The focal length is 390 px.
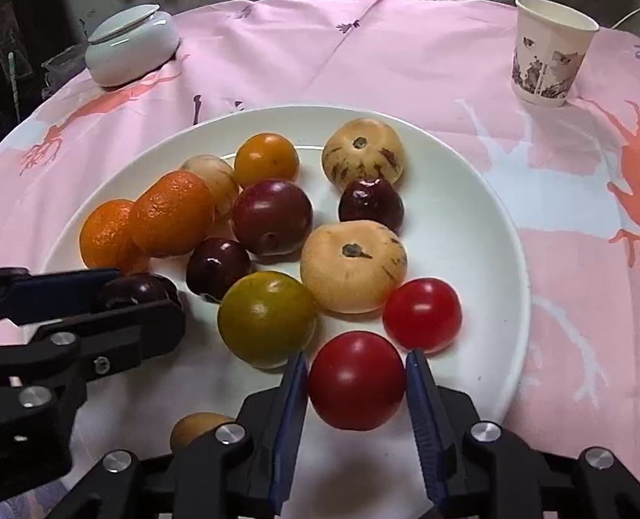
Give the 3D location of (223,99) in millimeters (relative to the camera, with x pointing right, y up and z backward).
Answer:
(-90, 144, -320)

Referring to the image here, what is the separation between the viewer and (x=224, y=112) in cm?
30.4

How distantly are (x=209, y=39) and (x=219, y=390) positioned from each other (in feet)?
1.583

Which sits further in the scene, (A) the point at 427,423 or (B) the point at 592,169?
(B) the point at 592,169

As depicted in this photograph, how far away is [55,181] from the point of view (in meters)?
0.311

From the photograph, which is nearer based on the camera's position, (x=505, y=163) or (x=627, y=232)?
(x=627, y=232)

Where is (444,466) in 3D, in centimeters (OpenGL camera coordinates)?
(2.6, -4.4, -7.0)

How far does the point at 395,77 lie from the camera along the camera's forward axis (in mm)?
318

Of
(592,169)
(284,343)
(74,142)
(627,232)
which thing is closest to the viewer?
(284,343)

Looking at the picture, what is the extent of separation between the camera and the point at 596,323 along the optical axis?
149mm

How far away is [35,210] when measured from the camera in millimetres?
289

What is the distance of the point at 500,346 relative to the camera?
0.132m

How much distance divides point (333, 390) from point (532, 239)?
0.468ft

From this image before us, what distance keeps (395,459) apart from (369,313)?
6.8cm

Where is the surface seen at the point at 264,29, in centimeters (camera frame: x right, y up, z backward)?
(-8.0, 30.0, -43.7)

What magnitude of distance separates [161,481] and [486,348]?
0.405 ft

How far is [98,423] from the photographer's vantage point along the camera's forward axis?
0.154 metres

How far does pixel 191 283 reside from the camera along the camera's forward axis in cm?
18.2

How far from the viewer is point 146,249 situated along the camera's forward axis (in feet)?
0.582

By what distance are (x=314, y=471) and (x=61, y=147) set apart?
0.427 m

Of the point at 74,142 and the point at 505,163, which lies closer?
the point at 505,163

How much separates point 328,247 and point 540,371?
0.356 ft

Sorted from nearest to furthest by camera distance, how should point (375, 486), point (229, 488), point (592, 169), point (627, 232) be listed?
point (229, 488), point (375, 486), point (627, 232), point (592, 169)
